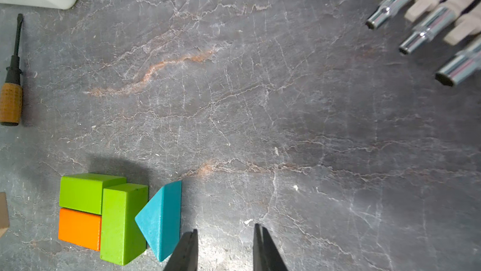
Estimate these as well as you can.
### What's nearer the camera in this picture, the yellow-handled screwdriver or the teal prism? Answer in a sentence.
Measured from the camera, the closer of the yellow-handled screwdriver and the teal prism is the teal prism.

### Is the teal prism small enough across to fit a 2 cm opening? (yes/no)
No

